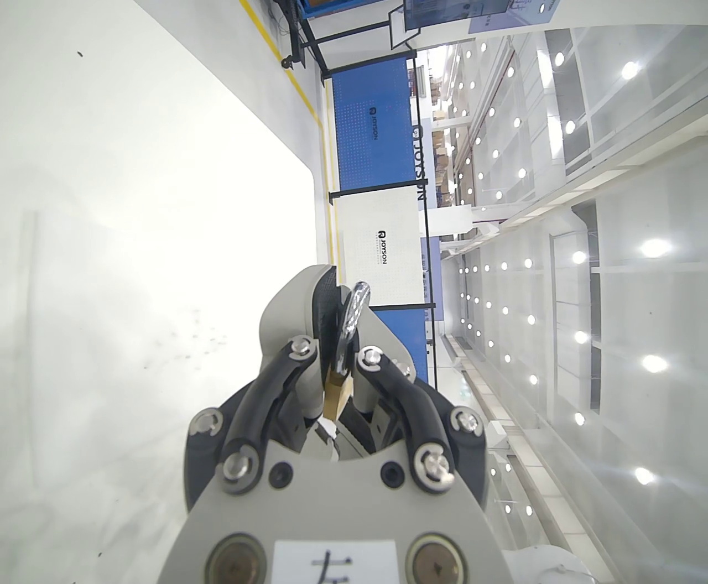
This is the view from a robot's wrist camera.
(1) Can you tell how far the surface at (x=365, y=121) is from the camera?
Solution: 3.094 meters
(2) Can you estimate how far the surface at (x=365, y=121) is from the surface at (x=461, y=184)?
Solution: 4.616 meters
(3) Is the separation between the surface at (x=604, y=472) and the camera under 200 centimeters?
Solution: No
